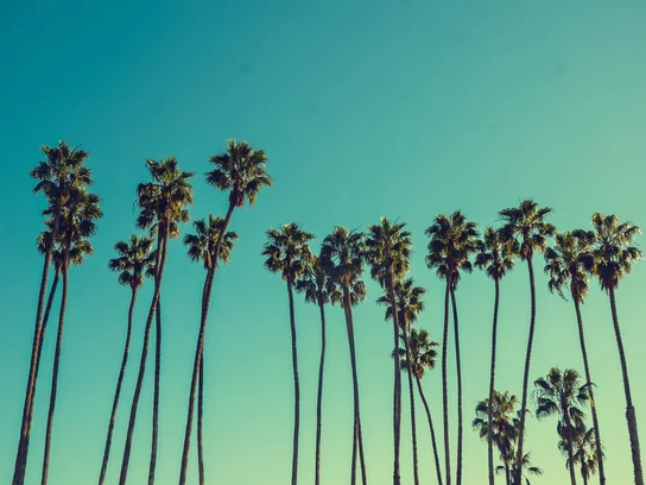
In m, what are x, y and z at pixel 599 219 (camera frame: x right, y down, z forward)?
(19.99, -1.68, 46.93)

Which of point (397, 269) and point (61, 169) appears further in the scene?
point (397, 269)

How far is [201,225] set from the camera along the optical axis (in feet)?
159

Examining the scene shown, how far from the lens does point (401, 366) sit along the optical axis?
54.6 meters

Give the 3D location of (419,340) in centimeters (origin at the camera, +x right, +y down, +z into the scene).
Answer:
(830, 840, 5563)

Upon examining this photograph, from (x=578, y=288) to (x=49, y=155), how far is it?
127ft

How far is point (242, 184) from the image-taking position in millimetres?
43864

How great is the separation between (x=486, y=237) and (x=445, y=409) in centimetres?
1363

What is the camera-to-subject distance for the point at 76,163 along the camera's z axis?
42.8m

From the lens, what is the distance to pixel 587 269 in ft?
154

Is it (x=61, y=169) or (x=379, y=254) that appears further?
(x=379, y=254)

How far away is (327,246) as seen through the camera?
5075 centimetres

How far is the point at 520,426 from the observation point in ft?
150

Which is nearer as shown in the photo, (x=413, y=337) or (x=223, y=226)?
(x=223, y=226)

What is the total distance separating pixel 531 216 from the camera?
160ft

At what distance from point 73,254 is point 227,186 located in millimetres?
12430

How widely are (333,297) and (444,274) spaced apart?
29.6 ft

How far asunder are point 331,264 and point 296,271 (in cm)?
284

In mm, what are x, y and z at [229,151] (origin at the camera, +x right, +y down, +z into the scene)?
(-6355, -6193, 44274)

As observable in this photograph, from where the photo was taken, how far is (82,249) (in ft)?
152

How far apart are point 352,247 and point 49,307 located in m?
22.2
